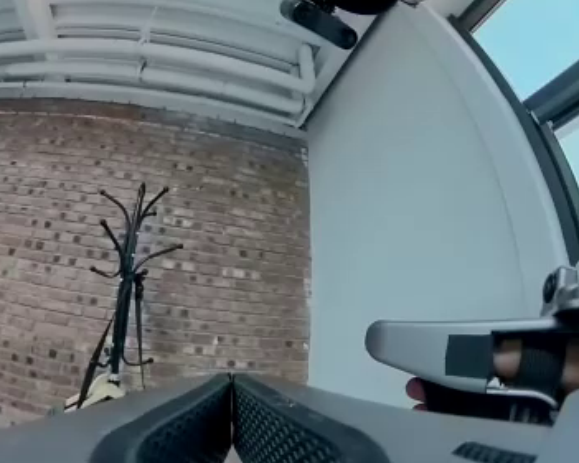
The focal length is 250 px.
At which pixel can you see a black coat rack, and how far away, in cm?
[127, 289], 73.4 cm

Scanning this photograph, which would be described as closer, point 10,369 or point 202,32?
point 10,369

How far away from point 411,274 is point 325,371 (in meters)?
0.639

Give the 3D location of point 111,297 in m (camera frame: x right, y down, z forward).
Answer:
(-0.815, 0.303, 0.931)

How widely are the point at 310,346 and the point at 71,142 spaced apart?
1.822m

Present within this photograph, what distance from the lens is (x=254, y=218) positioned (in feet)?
4.614

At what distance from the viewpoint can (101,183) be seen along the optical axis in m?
1.078

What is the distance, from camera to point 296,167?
167.8 cm

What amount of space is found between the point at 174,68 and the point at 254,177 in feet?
2.622

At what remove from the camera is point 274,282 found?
1.326 meters

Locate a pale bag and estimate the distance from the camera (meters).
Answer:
[103,388], 0.568 meters

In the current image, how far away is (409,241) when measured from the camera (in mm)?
952

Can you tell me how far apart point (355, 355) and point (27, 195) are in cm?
184.2

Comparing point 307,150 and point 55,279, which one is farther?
point 307,150

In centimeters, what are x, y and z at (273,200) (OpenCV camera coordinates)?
(-9.6, -19.0, 150.4)

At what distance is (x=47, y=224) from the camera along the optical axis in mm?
877

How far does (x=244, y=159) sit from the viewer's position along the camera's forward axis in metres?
1.524

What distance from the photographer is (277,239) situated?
142.4cm

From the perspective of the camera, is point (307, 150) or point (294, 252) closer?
point (294, 252)
